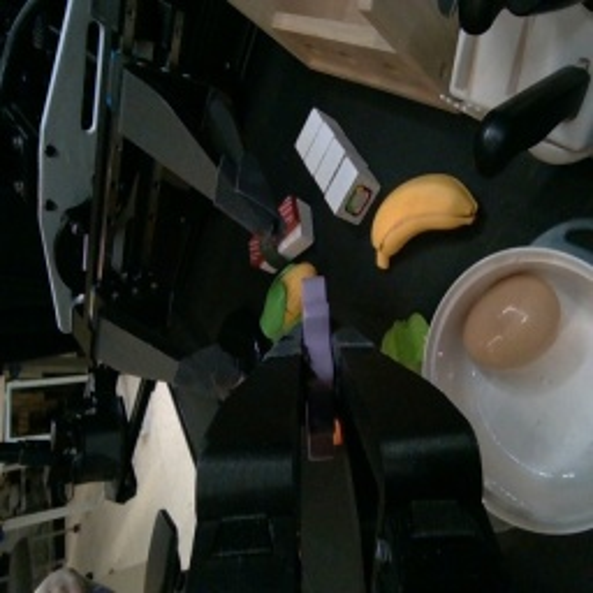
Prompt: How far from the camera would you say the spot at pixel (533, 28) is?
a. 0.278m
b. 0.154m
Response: b. 0.154m

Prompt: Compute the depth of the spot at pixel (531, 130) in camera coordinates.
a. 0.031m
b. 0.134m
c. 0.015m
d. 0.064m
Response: b. 0.134m

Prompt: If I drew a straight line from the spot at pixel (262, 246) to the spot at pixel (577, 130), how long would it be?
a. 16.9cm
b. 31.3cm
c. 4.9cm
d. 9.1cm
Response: b. 31.3cm

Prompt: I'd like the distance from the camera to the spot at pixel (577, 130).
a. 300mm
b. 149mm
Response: b. 149mm

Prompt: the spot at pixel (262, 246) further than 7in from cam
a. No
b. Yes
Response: b. Yes

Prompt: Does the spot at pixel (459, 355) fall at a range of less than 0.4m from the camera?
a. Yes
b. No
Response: a. Yes

